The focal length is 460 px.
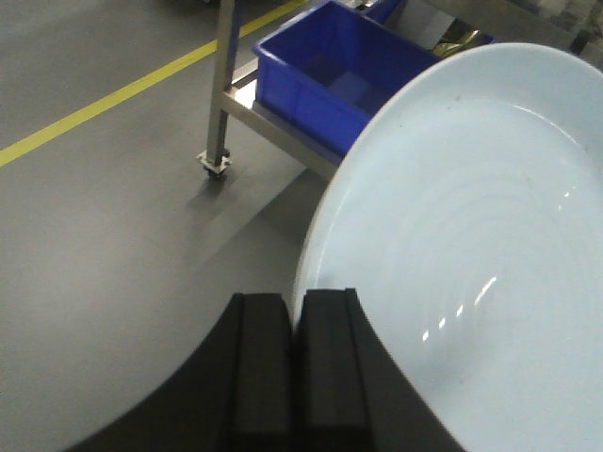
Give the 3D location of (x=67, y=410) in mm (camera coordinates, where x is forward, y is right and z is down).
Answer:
(1006, -486, 444)

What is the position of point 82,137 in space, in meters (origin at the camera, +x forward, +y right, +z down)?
(1.509, -0.680, -0.215)

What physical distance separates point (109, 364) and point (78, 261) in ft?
0.986

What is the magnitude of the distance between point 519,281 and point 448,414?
0.059 meters

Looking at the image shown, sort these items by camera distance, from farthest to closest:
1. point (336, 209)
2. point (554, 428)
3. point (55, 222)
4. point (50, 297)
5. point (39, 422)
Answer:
1. point (55, 222)
2. point (50, 297)
3. point (39, 422)
4. point (554, 428)
5. point (336, 209)

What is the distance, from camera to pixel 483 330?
17.5cm

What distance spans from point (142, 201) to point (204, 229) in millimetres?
207

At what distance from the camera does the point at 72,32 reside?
6.146ft

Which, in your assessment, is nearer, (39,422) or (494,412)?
(494,412)

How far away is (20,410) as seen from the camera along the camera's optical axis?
3.232 ft

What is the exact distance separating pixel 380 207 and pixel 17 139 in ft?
5.183

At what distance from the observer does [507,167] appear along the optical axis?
186 mm

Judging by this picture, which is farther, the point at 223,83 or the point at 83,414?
the point at 223,83

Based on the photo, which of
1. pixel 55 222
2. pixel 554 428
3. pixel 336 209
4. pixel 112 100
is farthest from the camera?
pixel 112 100

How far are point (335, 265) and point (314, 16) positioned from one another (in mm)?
1196

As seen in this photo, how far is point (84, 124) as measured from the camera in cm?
154.9

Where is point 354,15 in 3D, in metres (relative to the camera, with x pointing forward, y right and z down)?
(1.263, 0.167, -0.511)

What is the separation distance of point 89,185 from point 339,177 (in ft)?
4.601

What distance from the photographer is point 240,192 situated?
1.498 m

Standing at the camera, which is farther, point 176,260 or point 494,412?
point 176,260

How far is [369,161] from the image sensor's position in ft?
0.521

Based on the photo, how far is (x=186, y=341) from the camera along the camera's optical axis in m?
1.153

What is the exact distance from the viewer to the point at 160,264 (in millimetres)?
1273
